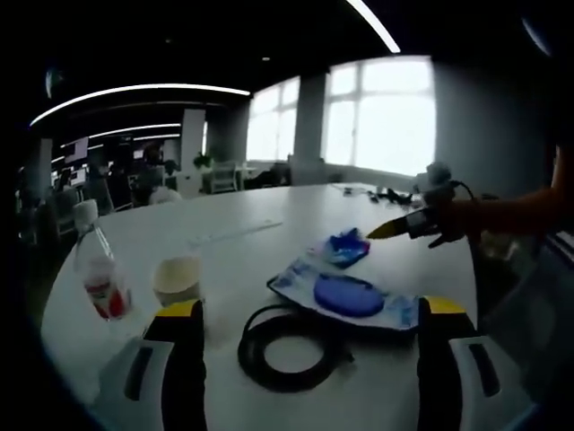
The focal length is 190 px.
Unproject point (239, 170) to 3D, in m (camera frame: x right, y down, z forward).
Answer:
(-1.190, -0.904, 3.175)

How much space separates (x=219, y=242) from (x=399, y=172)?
233.9cm

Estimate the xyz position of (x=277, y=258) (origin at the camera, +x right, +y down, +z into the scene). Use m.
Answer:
(-0.059, 0.078, 0.392)

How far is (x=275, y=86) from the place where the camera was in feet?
10.906

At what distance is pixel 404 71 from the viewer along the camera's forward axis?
1.703m

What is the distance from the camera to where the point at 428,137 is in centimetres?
179.2

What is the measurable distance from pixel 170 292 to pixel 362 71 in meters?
3.165

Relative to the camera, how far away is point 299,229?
1.839 feet

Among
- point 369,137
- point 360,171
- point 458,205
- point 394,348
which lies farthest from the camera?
point 360,171

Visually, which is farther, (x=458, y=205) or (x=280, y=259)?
(x=280, y=259)

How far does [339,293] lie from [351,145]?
2.672m

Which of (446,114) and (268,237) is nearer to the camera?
(268,237)

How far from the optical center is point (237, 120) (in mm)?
4436

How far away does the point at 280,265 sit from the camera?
36.6 centimetres

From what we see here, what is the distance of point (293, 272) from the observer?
29.7 cm

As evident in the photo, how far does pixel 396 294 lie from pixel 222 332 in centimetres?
25.9

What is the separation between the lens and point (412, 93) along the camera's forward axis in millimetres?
1752

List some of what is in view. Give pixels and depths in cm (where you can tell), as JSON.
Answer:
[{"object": "coiled black cable", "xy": [287, 340]}, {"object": "water bottle", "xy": [97, 268]}, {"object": "blue wipes packet", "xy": [345, 245], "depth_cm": 43.4}, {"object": "white table", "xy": [260, 224], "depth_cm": 58.3}, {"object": "paper cup", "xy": [179, 279], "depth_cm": 18.5}, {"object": "blue disc", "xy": [347, 294], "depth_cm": 25.8}]
